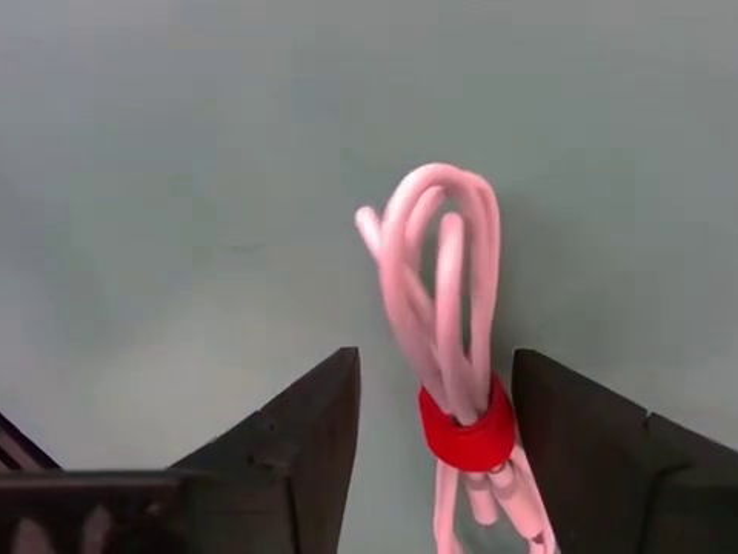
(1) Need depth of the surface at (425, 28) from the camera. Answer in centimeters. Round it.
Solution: I'd estimate 9 centimeters.
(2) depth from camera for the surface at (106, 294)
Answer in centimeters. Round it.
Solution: 14 centimeters, roughly.
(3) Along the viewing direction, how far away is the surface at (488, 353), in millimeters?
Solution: The camera is 98 millimeters from the surface at (488, 353).
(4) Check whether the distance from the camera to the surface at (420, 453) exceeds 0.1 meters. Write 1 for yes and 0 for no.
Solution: 1
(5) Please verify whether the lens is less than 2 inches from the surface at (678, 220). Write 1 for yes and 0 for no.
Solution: 0
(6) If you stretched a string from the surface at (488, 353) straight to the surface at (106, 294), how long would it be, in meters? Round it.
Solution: The distance is about 0.10 meters.
